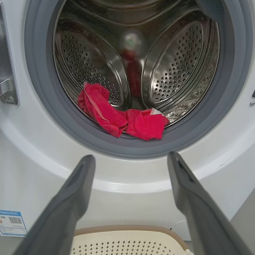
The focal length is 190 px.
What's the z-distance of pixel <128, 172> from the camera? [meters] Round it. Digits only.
0.39
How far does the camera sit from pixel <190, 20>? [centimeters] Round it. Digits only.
53
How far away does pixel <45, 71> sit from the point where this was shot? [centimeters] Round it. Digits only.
27
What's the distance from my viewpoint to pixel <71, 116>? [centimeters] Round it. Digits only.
32
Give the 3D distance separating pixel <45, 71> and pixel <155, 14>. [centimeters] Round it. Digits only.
37
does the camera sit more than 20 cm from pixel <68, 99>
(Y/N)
Y.
